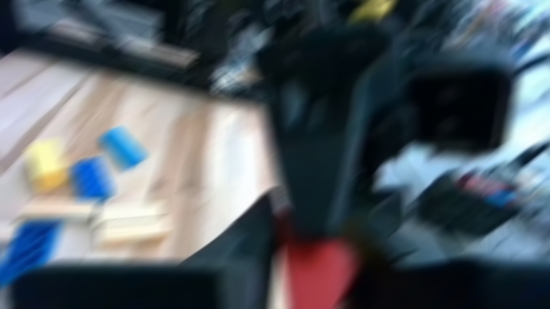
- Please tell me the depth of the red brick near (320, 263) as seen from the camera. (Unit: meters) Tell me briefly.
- Close to 0.082 metres.
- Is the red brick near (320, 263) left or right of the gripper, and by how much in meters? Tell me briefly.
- 0.002 metres right, roughly.
